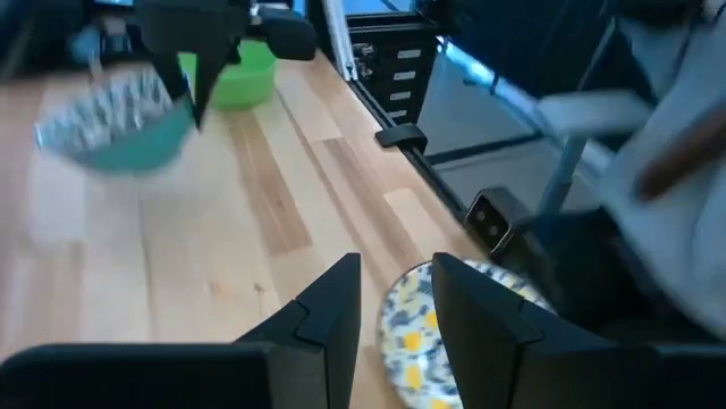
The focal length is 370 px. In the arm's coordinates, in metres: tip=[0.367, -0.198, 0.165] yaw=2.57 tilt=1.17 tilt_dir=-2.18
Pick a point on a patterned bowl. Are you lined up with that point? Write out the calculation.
Patterned bowl: at (410, 335)
Where the gripper would land if lowered straight down: below the picture
Gap right in the picture ≈ 0.033 m
Gap up in the picture ≈ 0.062 m
Picture right, in the arm's axes = (cos(yaw), sin(yaw)) = (cos(2.57), sin(2.57)) = (-0.841, 0.541)
Picture up, in the arm's axes = (-sin(yaw), cos(yaw)) = (-0.541, -0.841)
Move = gap right * picture right + gap up * picture up = 0.033 * (-0.841, 0.541) + 0.062 * (-0.541, -0.841) = (-0.061, -0.034) m
New position = tip + move = (0.367, -0.198) + (-0.061, -0.034) = (0.306, -0.232) m
Distance to move = sqrt((-0.061)^2 + (-0.034)^2) = 0.070 m
Lined up (within 0.02 m)? 0.070 >= 0.02, so no
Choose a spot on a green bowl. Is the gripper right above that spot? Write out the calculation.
Green bowl: at (245, 83)
Where the gripper would land if lowered straight down: below the picture
Gap right in the picture ≈ -0.143 m
Gap up in the picture ≈ 0.348 m
Picture right, in the arm's axes = (cos(yaw), sin(yaw)) = (cos(2.57), sin(2.57)) = (-0.841, 0.541)
Picture up, in the arm's axes = (-sin(yaw), cos(yaw)) = (-0.541, -0.841)
Move = gap right * picture right + gap up * picture up = -0.143 * (-0.841, 0.541) + 0.348 * (-0.541, -0.841) = (-0.068, -0.370) m
New position = tip + move = (0.367, -0.198) + (-0.068, -0.370) = (0.299, -0.568) m
Distance to move = sqrt((-0.068)^2 + (-0.370)^2) = 0.376 m
Lined up (within 0.02 m)? 0.376 >= 0.02, so no
